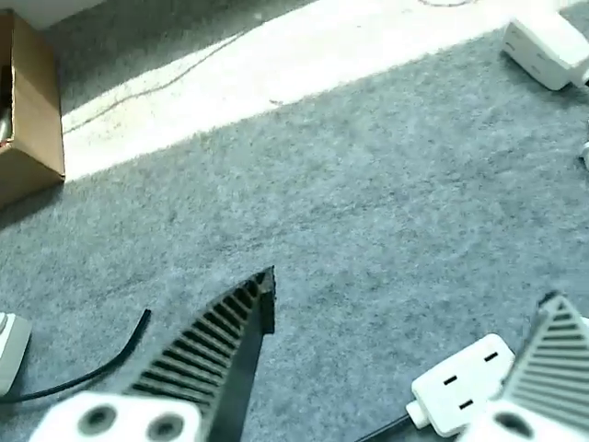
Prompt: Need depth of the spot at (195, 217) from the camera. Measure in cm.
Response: ~28.8 centimetres

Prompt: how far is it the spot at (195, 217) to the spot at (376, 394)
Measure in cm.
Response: ~16.1 centimetres

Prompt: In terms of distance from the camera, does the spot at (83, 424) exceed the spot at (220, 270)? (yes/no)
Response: no

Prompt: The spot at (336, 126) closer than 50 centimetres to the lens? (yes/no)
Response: yes

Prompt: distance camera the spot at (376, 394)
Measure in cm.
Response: ~21.8 centimetres

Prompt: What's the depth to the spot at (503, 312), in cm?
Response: ~21.6 centimetres

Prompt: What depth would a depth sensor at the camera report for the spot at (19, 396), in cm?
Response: ~26.8 centimetres

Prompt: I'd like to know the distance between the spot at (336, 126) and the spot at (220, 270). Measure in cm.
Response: ~12.4 centimetres

